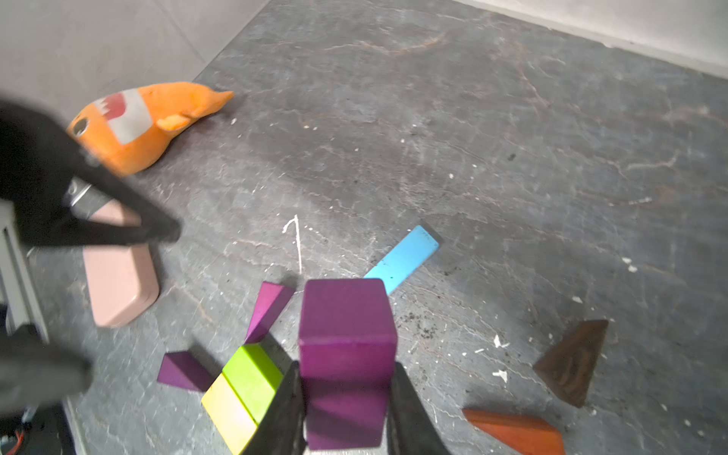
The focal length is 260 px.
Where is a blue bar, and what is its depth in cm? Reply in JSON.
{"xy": [404, 258], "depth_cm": 25.3}
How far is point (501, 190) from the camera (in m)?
0.267
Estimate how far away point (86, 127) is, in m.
0.329
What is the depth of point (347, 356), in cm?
7.6
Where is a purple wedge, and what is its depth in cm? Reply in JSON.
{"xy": [347, 334], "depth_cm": 7.5}
